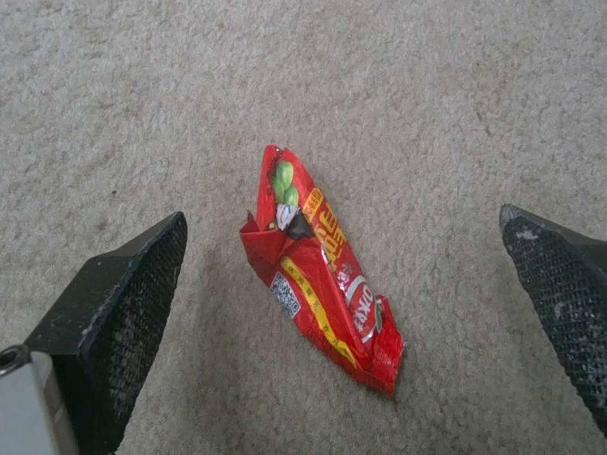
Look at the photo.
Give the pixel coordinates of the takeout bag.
Not visible.
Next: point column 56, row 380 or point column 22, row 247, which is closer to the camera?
point column 56, row 380
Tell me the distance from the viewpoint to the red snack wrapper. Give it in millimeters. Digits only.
127
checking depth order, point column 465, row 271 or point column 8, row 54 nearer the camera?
point column 465, row 271
